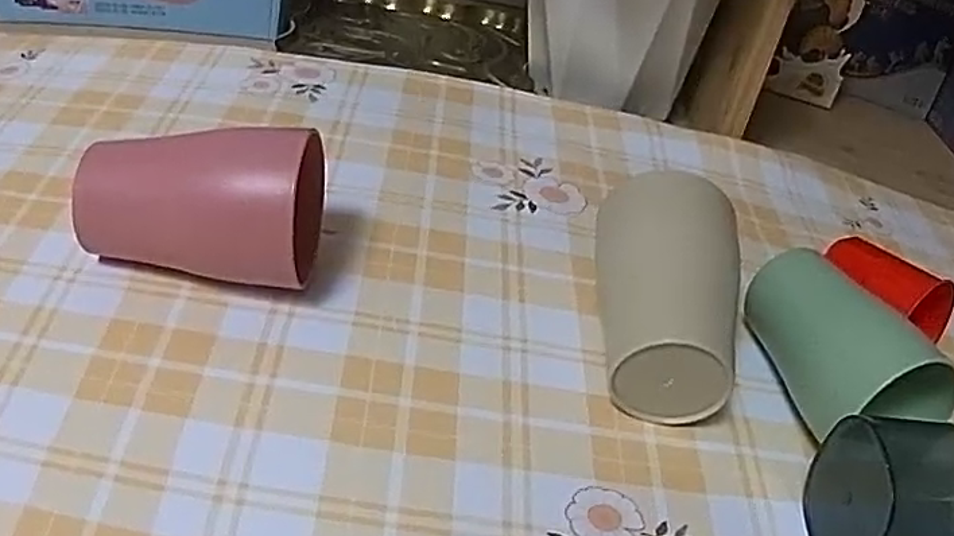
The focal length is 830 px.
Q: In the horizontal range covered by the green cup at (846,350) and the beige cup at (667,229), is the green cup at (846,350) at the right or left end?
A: right
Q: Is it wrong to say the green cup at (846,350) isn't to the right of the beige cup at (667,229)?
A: yes
